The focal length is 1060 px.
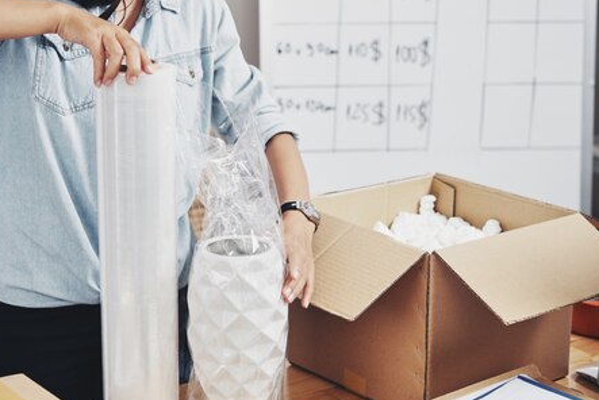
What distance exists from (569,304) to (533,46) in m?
1.25

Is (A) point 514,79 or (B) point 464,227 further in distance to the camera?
(A) point 514,79

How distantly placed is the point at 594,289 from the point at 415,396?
31 centimetres

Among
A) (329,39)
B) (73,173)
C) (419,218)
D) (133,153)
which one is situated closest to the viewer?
(133,153)

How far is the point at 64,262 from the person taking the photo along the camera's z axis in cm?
152

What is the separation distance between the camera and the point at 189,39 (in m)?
1.61

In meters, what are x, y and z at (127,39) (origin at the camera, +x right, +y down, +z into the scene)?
(-0.20, -0.19, 1.25)

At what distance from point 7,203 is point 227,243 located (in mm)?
370

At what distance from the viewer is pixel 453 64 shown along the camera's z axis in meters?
2.57

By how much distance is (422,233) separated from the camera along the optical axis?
1.70m

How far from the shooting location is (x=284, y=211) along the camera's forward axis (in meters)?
1.58

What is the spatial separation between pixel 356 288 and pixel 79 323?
0.44m

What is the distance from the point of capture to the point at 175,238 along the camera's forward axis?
1296 mm

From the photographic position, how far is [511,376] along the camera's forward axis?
1514mm

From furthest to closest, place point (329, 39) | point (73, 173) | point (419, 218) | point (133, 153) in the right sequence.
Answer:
1. point (329, 39)
2. point (419, 218)
3. point (73, 173)
4. point (133, 153)

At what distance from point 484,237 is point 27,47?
2.29 ft

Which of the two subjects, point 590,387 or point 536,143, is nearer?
point 590,387

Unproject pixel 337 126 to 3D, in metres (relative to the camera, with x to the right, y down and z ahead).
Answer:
(0.09, -0.18, 2.54)

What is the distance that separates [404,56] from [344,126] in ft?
0.73

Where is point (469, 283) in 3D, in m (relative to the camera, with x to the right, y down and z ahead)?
(0.23, 0.11, 1.41)

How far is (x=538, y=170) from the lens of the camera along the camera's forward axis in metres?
2.67

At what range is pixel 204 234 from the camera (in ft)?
4.45

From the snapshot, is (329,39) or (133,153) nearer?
(133,153)
